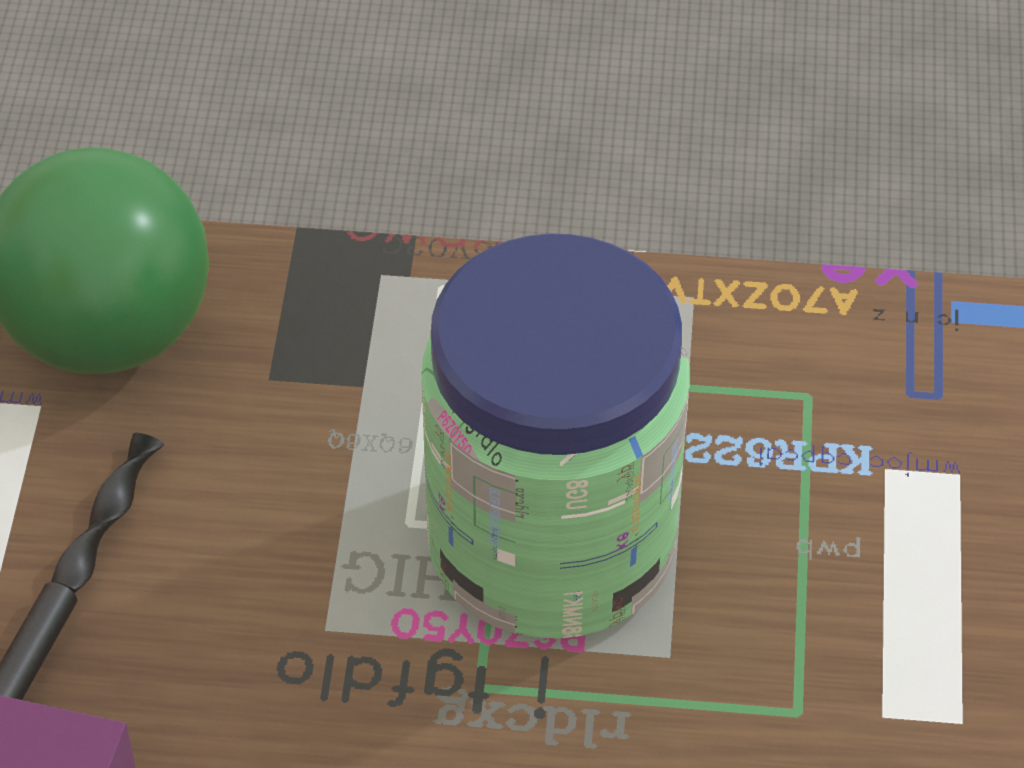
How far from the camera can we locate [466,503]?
0.730 m

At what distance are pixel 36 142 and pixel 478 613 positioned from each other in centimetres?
146.9

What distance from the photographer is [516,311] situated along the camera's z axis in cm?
71.5

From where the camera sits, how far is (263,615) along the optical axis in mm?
777

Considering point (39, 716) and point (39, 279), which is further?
point (39, 279)

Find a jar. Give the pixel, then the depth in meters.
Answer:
(554, 434), 0.696 meters

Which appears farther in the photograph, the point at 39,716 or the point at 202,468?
the point at 202,468

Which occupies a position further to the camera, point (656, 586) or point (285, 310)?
point (285, 310)

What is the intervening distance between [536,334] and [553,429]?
0.029 m

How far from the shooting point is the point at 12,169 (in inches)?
84.67

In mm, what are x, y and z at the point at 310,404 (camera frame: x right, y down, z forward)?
(-60, 6, 823)

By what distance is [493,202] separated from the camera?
213.0 centimetres

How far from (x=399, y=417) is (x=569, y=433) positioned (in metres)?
0.133

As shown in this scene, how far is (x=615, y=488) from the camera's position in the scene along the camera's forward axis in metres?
0.715

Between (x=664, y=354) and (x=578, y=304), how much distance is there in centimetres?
2.7

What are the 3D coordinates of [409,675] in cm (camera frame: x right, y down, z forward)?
(-2.8, 8.1, 76.5)

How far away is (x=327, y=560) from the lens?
0.789 m

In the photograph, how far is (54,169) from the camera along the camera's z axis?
2.605ft
